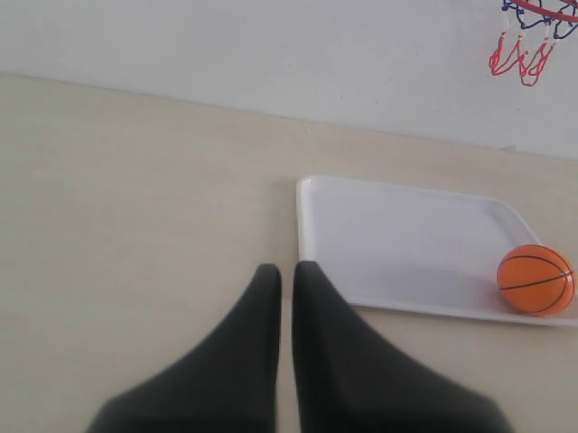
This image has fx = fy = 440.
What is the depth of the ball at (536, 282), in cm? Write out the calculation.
True span ~ 6.1 cm
Edge pixels: (536, 244), (536, 316)
Span in the image = 316 - 244 = 72 px
Depth = focal length * true span / span in the image = 440 * 6.1 / 72 = 37.3 cm
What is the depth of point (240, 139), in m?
0.586
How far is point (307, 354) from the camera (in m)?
0.086
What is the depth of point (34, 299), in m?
0.324
